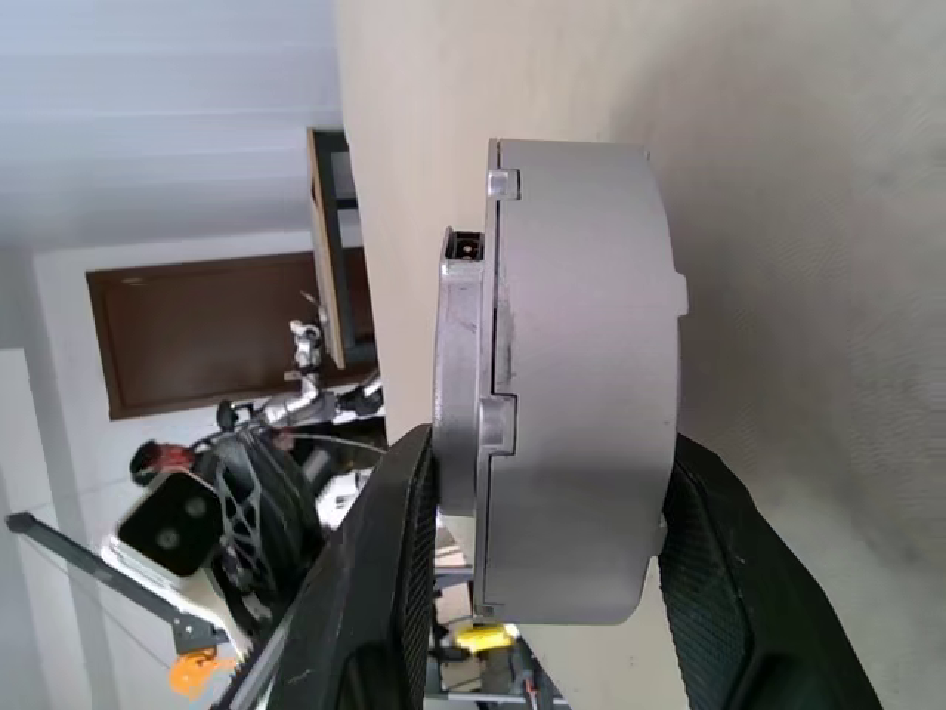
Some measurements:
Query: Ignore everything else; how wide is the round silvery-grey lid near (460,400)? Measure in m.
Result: 0.035
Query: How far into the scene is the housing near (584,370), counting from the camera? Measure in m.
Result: 0.073
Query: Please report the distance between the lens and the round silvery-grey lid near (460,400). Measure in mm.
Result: 86
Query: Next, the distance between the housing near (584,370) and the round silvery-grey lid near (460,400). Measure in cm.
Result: 2.1
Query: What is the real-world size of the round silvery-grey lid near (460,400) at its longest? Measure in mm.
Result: 75
